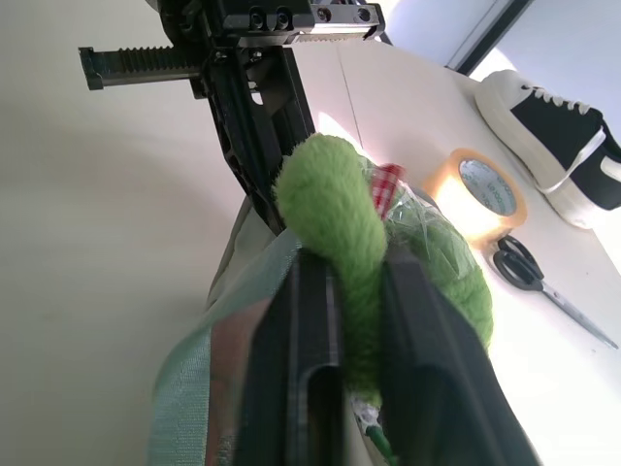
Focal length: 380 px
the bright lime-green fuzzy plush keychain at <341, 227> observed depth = 3 inches
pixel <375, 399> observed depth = 3 inches
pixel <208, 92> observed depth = 6 inches
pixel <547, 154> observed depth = 22 inches
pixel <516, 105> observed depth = 23 inches
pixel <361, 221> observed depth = 3 inches
